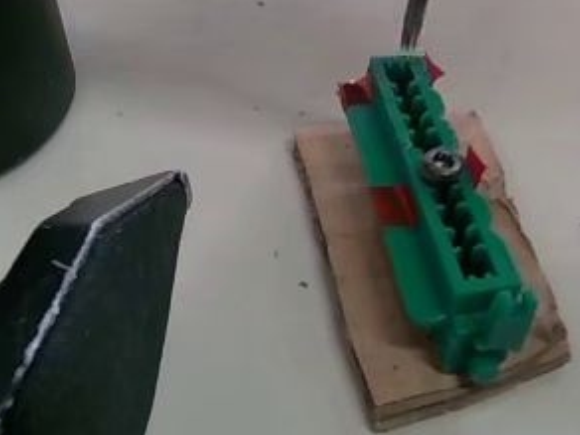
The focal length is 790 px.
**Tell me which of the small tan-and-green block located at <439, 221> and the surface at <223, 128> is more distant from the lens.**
The surface at <223, 128>

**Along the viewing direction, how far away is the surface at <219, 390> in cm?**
9.8 cm

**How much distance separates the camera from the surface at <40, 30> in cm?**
11.8 cm

